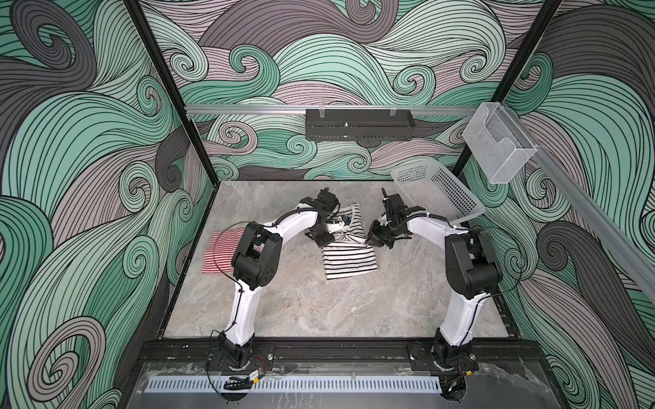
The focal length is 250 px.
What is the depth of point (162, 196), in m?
0.877
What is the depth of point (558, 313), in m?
0.714
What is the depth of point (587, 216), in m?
0.604
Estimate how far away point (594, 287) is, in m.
0.623
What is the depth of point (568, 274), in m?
0.688
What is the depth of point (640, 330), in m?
0.531
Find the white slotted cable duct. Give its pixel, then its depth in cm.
(205, 385), 70.8 cm
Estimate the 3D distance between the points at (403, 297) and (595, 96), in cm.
75.9
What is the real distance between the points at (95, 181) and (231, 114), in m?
0.534
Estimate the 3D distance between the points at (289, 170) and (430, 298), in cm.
81.8
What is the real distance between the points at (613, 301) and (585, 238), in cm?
15.3
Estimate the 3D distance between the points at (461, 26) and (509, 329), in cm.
99.1
